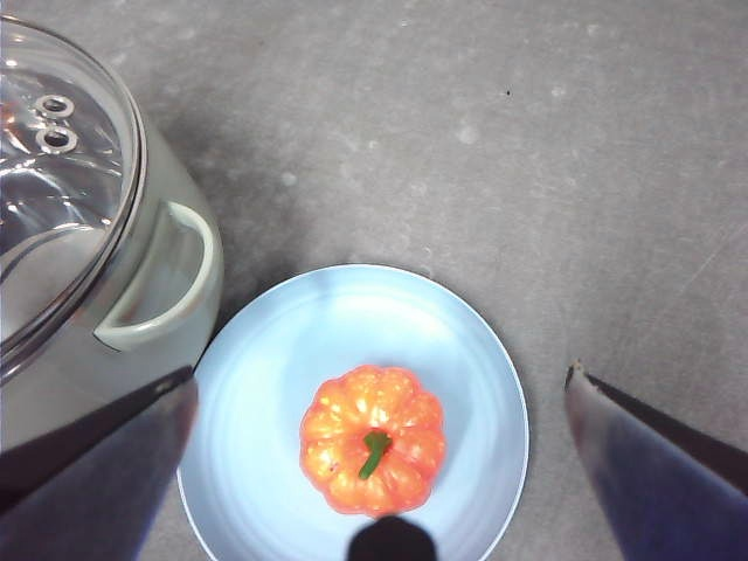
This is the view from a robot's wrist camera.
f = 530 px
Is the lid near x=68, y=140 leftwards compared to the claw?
Yes
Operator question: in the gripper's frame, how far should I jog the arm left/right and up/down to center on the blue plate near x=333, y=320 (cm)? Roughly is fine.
3 cm to the left, then 8 cm down
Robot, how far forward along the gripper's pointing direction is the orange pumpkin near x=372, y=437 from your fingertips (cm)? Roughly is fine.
10 cm
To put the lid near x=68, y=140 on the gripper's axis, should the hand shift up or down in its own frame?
Up
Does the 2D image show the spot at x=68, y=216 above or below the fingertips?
Above
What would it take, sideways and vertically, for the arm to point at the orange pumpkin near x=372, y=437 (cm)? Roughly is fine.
1 cm to the left, then 10 cm down
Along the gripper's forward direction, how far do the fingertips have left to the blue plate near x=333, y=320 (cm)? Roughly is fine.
20 cm
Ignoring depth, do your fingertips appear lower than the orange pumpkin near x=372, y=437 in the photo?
No
